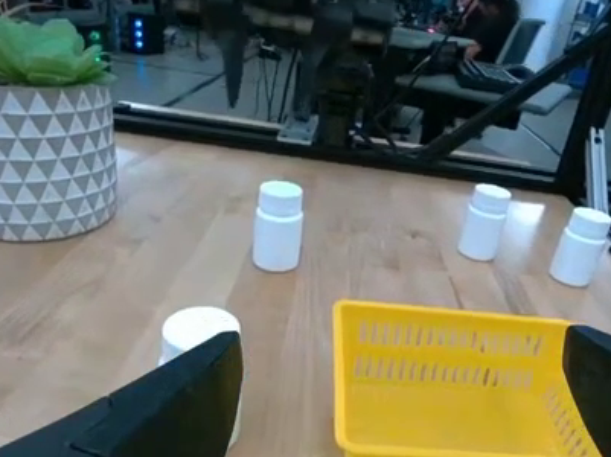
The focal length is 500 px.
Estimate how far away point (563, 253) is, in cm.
47.9
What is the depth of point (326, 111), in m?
0.716
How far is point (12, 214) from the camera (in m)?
0.381
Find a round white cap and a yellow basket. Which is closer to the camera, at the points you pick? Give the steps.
Round white cap: at (281, 194), depth ≈ 39.5 cm
Yellow basket: at (430, 456), depth ≈ 20.8 cm
Comparison: 20.8 < 39.5
Answer: yellow basket
